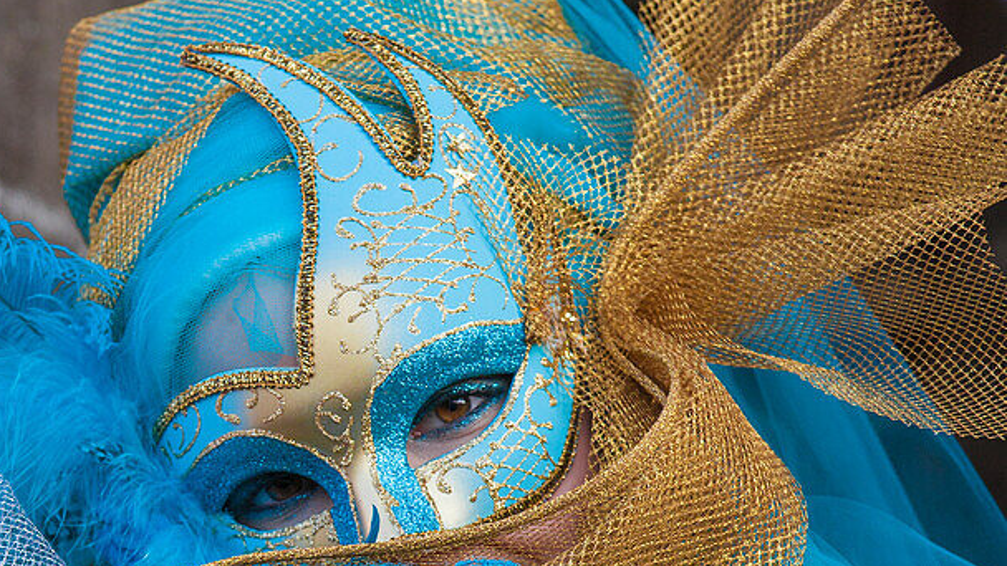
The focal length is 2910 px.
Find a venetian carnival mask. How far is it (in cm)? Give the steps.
Position in the image: (355, 320)
Opposite edges: (351, 35), (385, 538)
Size in pixels = sqrt((385 - 351)**2 + (538 - 35)**2) = 504 px
Physical size ~ 15.5 cm
Distance from the camera = focal length * physical size / size in pixels = 2910 * 15.5 / 504 = 89.5 cm
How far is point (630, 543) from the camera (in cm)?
82.0
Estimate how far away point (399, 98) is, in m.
0.93
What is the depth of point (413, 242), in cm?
89.1
